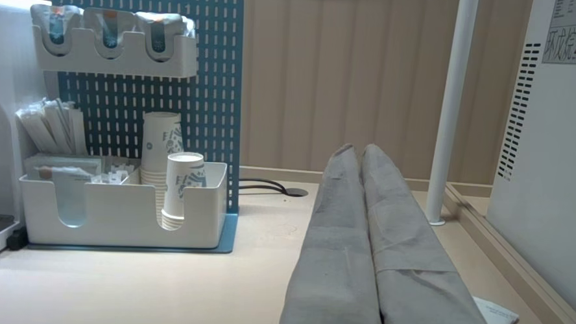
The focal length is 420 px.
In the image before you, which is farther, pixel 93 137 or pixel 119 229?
pixel 93 137

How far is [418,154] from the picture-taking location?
1.010 metres

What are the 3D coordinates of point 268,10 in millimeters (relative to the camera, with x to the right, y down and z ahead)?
(-40, -326, 935)

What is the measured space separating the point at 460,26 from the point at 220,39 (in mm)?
408

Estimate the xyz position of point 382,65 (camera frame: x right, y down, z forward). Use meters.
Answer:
(0.214, -0.220, 0.959)

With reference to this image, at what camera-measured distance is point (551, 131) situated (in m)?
0.605

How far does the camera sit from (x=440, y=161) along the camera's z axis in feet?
2.602

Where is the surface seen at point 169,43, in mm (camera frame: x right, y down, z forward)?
(-164, -166, 620)

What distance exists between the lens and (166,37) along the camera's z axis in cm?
61.8

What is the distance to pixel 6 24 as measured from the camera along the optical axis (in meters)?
0.610

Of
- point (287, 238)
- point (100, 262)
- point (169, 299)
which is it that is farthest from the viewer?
point (287, 238)

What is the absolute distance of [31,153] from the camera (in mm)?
664

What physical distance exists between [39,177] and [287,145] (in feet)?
1.729

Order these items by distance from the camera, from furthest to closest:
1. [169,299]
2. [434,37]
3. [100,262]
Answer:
[434,37], [100,262], [169,299]

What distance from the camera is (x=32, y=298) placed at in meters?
0.529

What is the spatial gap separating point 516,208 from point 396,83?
0.406 m

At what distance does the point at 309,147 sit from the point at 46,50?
1.859 ft

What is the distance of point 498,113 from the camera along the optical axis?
3.189 feet

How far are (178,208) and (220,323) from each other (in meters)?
0.210

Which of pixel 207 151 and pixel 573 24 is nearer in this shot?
pixel 573 24

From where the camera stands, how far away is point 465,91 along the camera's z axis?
3.145 ft

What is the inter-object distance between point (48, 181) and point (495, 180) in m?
0.738

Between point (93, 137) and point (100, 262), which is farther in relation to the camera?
point (93, 137)
